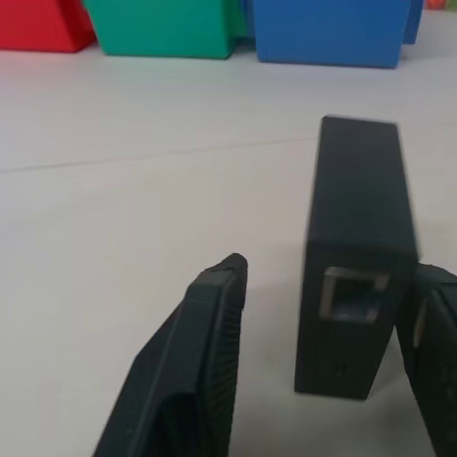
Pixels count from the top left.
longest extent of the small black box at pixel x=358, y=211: 7.6 centimetres
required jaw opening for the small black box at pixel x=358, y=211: 2.1 centimetres
